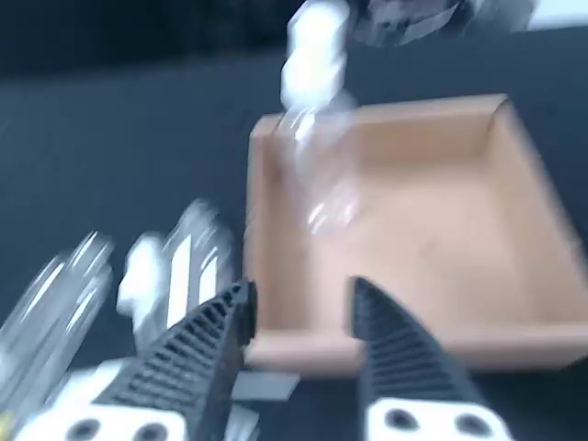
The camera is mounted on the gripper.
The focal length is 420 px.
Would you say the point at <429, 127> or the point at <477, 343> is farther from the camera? The point at <429, 127>
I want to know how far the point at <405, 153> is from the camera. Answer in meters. 0.272 meters
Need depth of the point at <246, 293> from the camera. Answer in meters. 0.116 meters
